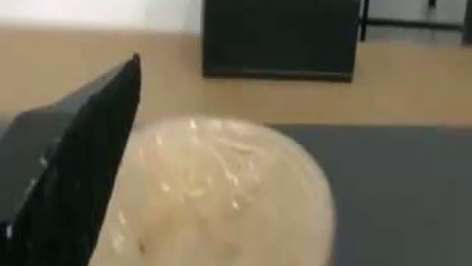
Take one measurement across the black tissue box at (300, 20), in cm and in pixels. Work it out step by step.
Physical span ≈ 19.8 cm
Opposite edges: (203, 17), (358, 23)
Span in pixels = √((358 - 203)² + (23 - 17)²) = 155 px
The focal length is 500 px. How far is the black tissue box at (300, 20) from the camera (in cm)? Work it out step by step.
Depth = focal length · physical span / span in pixels = 500 · 19.8 / 155 = 63.9 cm
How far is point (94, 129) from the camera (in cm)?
10.1
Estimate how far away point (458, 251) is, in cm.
39.7
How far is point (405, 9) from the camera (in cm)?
299.6
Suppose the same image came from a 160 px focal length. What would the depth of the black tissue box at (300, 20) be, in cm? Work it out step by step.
Depth = focal length · physical span / span in pixels = 160 · 19.8 / 155 = 20.4 cm
